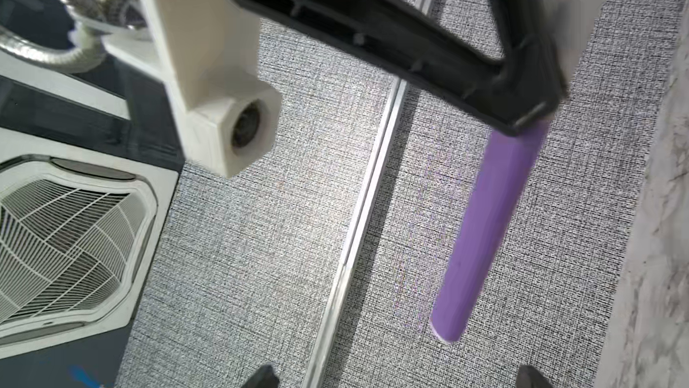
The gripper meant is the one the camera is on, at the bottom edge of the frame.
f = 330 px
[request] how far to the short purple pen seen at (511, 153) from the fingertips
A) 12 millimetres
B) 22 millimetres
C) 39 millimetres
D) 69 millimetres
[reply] D)
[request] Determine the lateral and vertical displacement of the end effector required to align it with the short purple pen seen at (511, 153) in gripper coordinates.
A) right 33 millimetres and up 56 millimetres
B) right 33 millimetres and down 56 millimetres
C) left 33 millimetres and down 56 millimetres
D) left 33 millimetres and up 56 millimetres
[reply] A)
